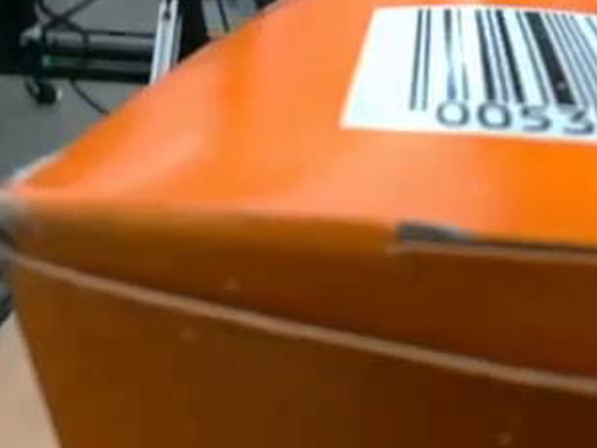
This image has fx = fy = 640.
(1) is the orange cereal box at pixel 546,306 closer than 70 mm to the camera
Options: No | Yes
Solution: Yes
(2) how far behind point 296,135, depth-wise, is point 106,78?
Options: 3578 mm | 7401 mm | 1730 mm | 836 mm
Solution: 836 mm
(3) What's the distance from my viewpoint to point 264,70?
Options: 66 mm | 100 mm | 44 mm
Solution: 66 mm
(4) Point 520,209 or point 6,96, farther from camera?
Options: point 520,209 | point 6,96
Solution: point 6,96
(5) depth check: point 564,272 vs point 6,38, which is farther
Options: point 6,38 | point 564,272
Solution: point 6,38
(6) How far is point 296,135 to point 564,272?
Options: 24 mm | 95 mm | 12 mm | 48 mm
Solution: 24 mm
